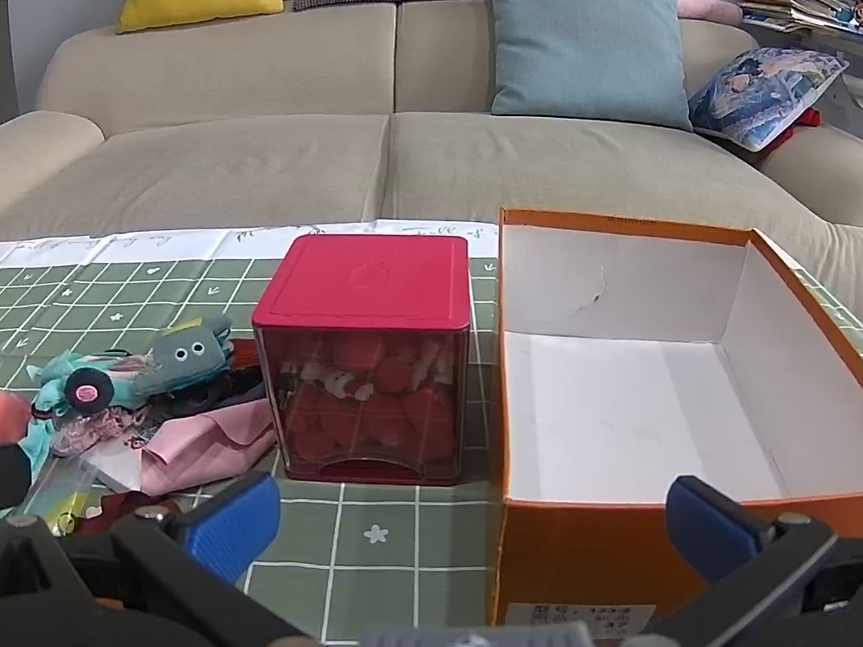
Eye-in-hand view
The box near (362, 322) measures 114 mm across.
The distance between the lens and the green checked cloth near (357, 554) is 314 mm.
